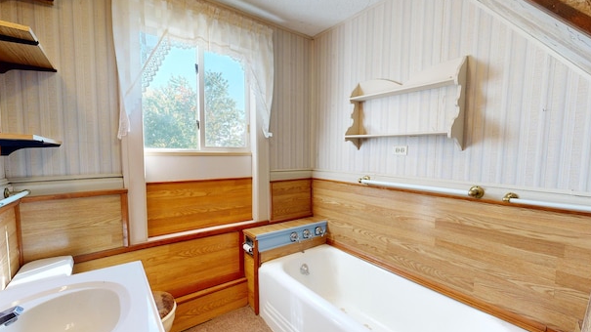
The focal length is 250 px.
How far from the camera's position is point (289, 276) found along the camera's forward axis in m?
1.80

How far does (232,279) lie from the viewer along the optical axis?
2140 millimetres

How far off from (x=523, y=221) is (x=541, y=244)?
0.13 m

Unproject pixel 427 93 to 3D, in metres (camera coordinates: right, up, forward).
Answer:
(0.89, 0.49, 1.70)

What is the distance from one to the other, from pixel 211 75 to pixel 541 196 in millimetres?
2284

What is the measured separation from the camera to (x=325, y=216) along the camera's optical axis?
246cm

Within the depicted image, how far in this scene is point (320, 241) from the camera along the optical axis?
2.40 meters

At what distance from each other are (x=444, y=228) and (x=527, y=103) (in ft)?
2.68

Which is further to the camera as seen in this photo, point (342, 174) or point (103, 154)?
point (342, 174)

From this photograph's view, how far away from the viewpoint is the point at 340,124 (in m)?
2.32

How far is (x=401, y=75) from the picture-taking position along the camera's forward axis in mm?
1831

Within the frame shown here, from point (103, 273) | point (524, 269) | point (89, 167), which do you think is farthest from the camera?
point (89, 167)

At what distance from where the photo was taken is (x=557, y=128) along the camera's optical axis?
1.20m

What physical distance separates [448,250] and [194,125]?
6.64 ft

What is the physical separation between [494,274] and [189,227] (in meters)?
2.06

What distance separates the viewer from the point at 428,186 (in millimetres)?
1676

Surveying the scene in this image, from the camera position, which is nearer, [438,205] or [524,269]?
[524,269]

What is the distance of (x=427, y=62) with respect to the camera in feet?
5.50

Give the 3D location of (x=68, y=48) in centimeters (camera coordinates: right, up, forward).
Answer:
(-134, 70, 151)

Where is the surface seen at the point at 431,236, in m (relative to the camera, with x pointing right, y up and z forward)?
(0.90, -0.47, 1.65)

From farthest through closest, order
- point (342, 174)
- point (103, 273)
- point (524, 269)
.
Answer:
1. point (342, 174)
2. point (524, 269)
3. point (103, 273)

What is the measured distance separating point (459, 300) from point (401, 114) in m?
1.27

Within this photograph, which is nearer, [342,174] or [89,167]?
[89,167]
